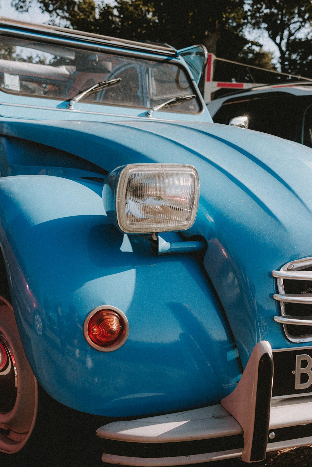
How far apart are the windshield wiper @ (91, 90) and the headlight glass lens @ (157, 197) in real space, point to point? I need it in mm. about 1018 millimeters
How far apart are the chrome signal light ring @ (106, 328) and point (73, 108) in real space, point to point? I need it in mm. about 1130 millimeters
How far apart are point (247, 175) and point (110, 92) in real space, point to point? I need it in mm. about 943 millimeters
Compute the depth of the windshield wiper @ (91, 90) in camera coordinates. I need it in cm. about 221.2 centimeters
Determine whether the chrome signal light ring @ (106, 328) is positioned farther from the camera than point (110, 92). no
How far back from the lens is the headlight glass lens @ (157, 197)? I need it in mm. about 1318 millimeters
